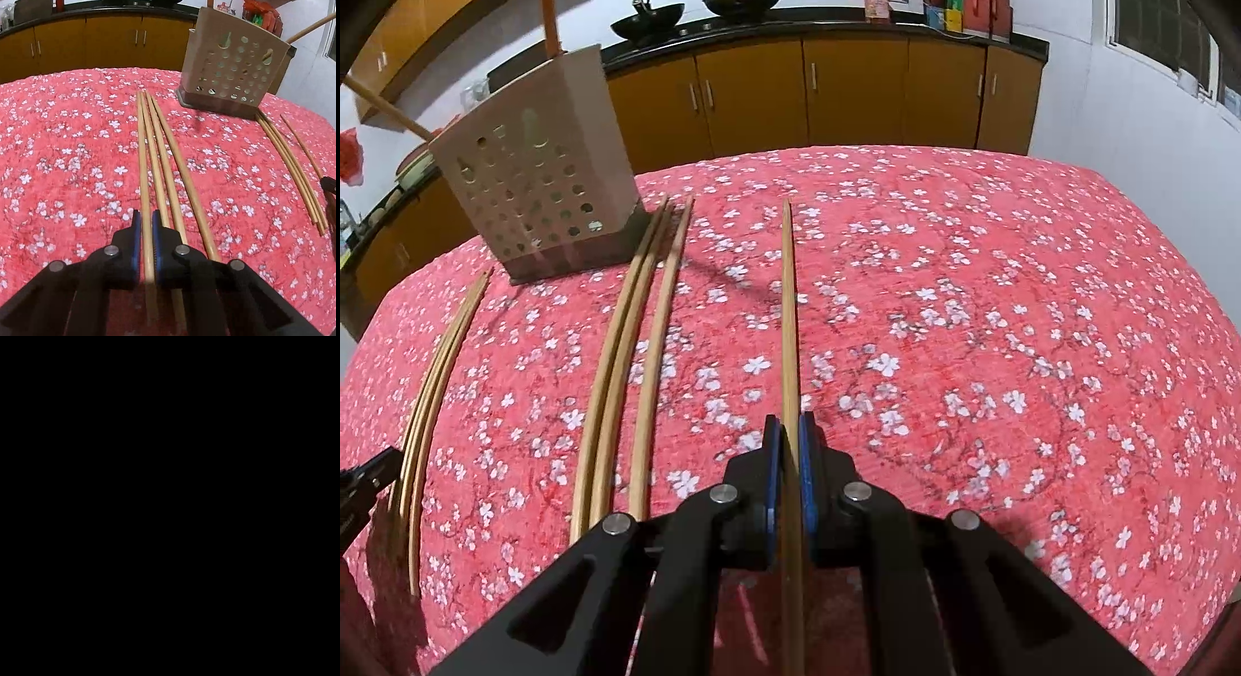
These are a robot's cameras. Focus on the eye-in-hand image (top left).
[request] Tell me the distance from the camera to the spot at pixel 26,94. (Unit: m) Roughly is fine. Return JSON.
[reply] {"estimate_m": 0.21}
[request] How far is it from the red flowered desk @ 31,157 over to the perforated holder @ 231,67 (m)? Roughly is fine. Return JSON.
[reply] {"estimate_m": 0.25}
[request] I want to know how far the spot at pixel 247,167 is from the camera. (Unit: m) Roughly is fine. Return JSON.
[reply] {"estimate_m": 0.18}
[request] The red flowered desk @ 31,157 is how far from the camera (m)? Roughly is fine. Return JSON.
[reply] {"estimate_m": 0.14}
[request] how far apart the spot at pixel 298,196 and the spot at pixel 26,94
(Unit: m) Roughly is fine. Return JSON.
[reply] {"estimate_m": 0.43}
